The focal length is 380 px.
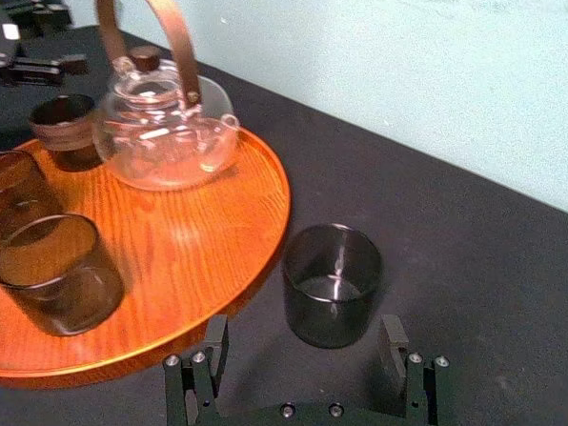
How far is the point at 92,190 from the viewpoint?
0.39 meters

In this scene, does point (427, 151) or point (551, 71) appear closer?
point (551, 71)

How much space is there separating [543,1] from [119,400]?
0.41m

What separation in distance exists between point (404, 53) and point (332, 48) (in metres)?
0.10

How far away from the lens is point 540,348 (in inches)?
9.81

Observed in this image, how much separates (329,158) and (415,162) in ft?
0.31

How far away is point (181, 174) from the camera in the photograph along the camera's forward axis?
1.176 feet

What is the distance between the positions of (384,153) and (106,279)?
30.7cm

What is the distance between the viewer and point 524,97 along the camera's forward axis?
317mm

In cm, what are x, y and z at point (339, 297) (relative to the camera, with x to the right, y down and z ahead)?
(4.3, 6.5, 28.8)

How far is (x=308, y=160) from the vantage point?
1.376 feet

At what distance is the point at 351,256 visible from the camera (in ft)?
0.93

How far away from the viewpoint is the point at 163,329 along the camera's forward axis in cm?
27.1

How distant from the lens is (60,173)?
41.5 cm

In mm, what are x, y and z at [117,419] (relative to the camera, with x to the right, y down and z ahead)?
(-101, 126, 228)

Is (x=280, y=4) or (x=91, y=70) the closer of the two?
(x=280, y=4)

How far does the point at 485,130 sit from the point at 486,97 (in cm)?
3.3

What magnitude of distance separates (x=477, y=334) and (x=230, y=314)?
176mm

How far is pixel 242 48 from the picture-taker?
55.5 cm

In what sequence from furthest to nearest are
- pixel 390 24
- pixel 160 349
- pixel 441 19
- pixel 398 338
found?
1. pixel 390 24
2. pixel 441 19
3. pixel 160 349
4. pixel 398 338

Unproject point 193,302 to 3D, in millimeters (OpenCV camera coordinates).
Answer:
(-68, 68, 286)

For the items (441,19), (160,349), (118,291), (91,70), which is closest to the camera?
(160,349)
